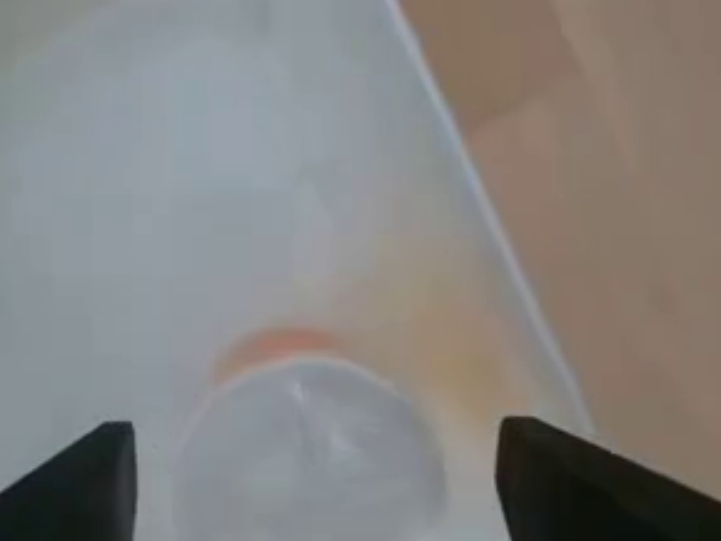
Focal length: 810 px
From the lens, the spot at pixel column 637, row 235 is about 0.207 m away.
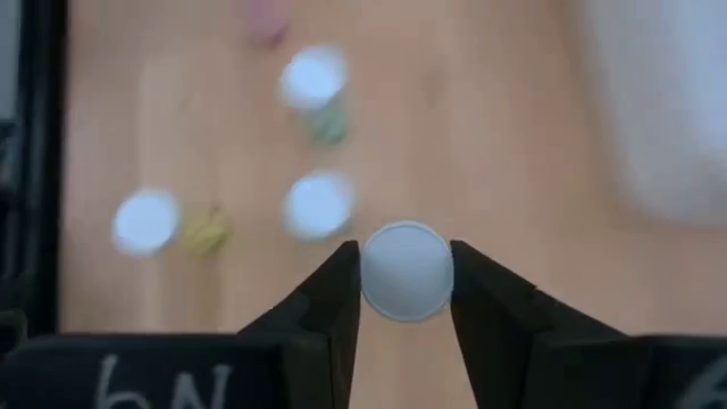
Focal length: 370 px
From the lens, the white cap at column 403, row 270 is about 0.098 m away.
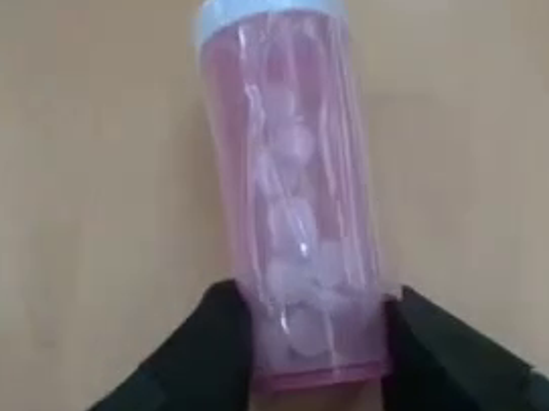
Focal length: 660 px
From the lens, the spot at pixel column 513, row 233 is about 0.111 m away.
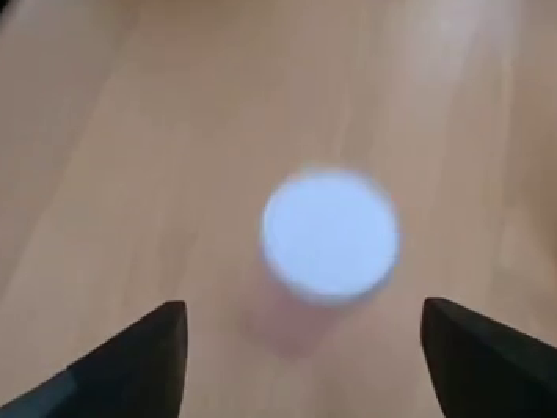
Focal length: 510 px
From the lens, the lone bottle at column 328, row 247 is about 0.086 m away.
